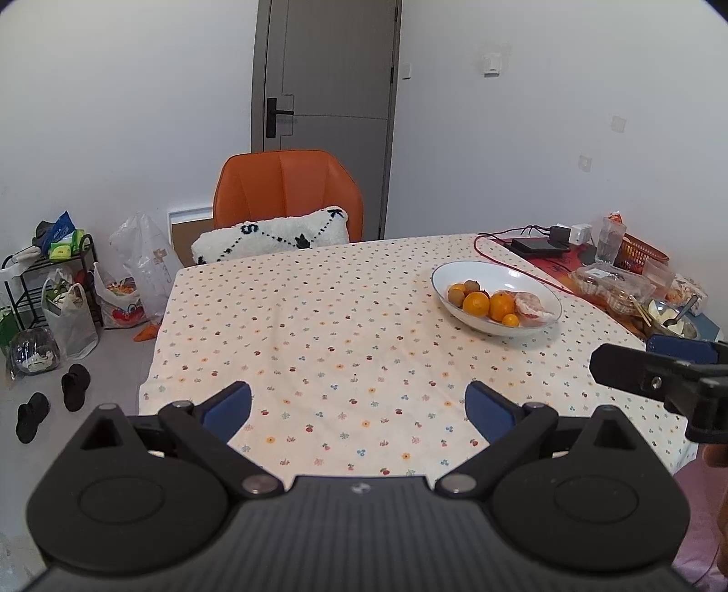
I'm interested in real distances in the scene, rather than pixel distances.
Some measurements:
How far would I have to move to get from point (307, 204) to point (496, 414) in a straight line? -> About 104.3 cm
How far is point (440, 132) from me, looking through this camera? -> About 159.7 cm
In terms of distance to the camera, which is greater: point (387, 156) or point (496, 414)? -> Point (387, 156)
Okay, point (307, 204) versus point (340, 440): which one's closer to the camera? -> Point (340, 440)
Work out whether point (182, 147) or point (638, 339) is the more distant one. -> Point (182, 147)
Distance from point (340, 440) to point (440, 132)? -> About 172.5 cm
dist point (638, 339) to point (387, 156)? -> About 196.2 cm
